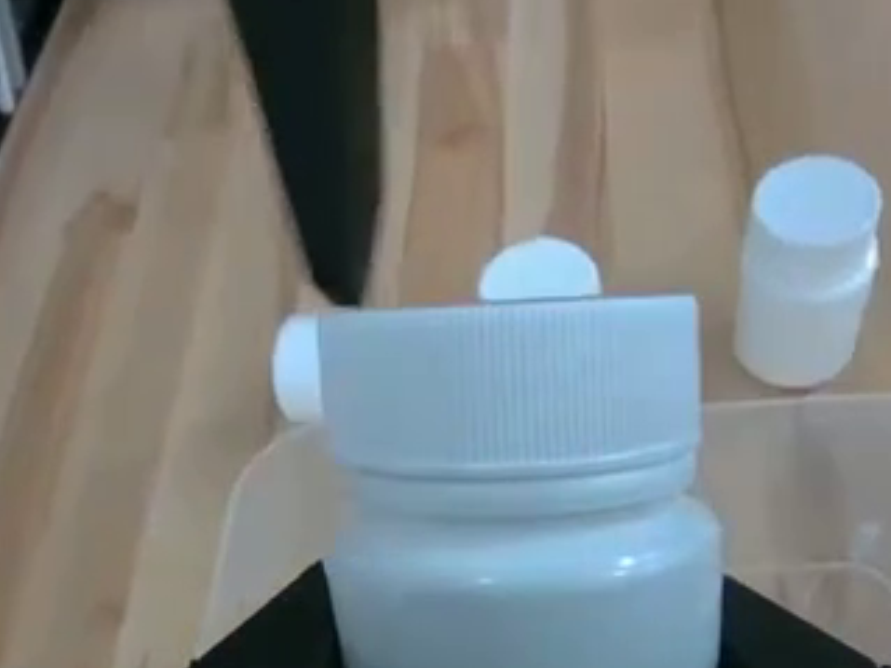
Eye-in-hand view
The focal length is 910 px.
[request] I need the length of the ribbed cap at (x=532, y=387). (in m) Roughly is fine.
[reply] 0.03 meters
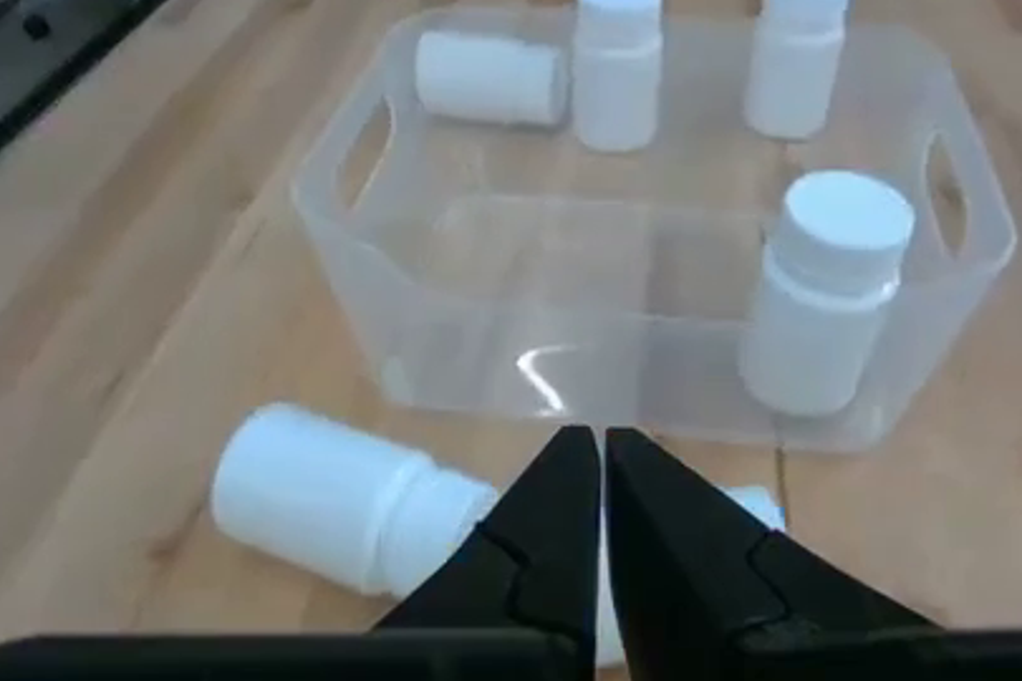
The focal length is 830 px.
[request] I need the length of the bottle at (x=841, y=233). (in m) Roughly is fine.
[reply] 0.08 meters
